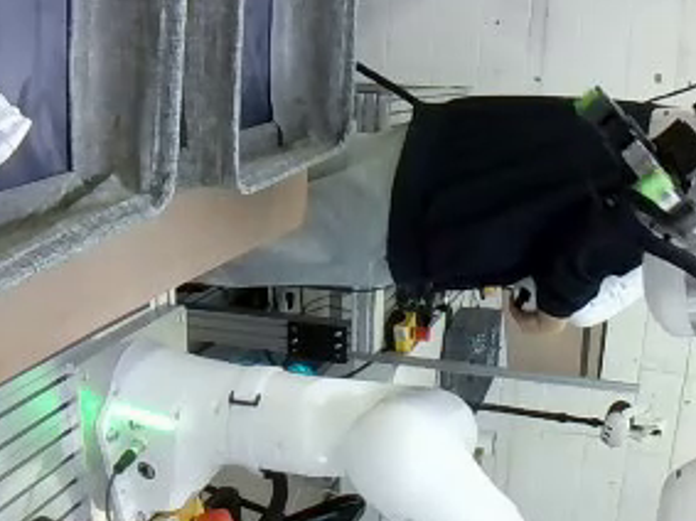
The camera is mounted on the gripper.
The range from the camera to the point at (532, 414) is 3350 millimeters.
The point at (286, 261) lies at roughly 1794 millimeters from the camera.
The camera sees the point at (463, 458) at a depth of 841 millimeters.
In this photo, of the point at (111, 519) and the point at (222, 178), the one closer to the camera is the point at (222, 178).
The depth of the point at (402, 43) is 3523 millimeters.
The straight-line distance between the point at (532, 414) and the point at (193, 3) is 2900 millimeters.
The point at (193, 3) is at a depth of 689 millimeters.
